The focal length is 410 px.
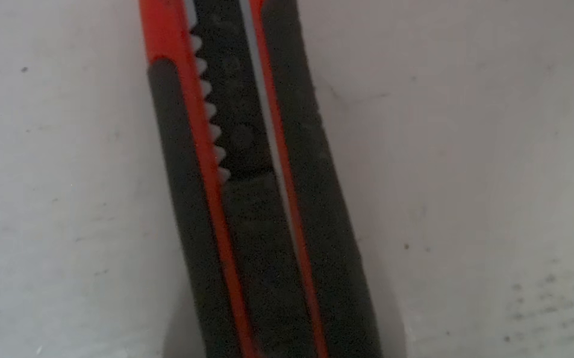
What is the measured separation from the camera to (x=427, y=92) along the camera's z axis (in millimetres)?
91

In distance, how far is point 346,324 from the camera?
3.12 inches

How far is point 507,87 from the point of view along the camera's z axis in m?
0.09

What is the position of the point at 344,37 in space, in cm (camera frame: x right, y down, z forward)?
(1.3, -3.0, 8.8)

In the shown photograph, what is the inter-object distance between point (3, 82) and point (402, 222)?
0.09m

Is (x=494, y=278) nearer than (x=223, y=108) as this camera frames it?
No

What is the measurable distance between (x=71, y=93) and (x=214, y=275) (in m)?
0.05

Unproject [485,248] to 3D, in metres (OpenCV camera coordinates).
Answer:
(0.048, 0.015, 0.098)

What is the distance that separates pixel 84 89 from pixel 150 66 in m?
0.02

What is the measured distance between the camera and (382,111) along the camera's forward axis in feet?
0.30

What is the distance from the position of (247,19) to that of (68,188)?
5.3cm

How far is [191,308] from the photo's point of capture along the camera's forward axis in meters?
0.10

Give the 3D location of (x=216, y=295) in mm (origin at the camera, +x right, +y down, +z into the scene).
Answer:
(-13, 21, 79)

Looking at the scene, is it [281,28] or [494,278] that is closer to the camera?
[281,28]

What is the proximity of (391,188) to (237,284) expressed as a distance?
0.04 metres

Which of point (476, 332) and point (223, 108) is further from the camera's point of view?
point (476, 332)

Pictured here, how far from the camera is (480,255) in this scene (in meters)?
0.10

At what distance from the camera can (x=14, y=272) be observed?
94mm

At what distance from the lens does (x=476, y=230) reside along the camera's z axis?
0.10 meters

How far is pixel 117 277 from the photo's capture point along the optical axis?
0.10 meters
